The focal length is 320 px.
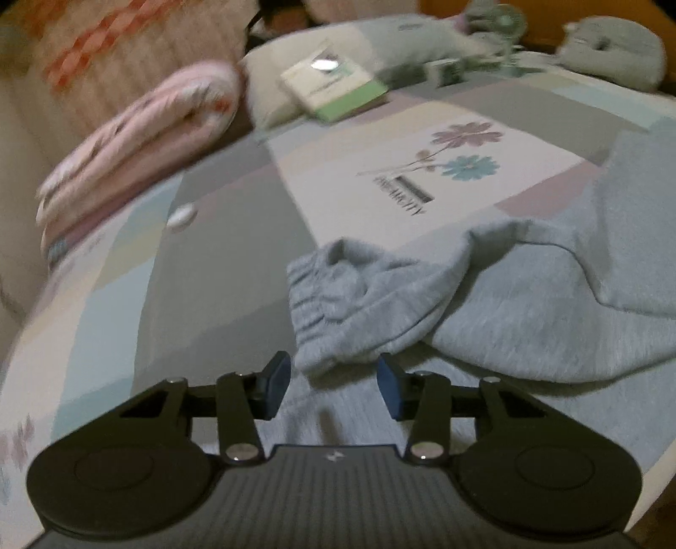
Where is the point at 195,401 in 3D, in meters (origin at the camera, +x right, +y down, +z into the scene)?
(-0.045, 0.038, 0.091)

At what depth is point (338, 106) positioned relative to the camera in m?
0.606

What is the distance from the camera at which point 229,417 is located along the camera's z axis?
7.4 cm

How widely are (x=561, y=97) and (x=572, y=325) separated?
586 millimetres

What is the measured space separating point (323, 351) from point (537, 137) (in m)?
0.416

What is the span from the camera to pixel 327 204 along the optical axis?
1.202 feet

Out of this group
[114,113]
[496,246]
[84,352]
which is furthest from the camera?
[114,113]

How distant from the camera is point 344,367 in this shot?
0.199 m

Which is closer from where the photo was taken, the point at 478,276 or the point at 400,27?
the point at 478,276

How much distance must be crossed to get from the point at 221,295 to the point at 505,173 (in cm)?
34.3

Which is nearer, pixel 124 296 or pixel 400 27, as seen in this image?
pixel 124 296

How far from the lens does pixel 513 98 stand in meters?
0.463

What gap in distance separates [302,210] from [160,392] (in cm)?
31.6

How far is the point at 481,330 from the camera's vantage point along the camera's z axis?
0.161 meters

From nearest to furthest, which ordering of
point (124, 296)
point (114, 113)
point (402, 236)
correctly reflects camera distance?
point (402, 236) < point (124, 296) < point (114, 113)

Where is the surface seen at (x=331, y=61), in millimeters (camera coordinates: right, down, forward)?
(-10, -547, 629)

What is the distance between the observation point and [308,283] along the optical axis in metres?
0.232

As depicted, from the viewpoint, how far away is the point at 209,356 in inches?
10.15

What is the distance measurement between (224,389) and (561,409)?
0.173 meters

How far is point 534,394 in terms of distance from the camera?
14.6 centimetres

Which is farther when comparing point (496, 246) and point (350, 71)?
point (350, 71)

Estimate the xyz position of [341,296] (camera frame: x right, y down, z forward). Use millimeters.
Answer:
(4, 7, 206)

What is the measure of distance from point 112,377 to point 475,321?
1.195ft
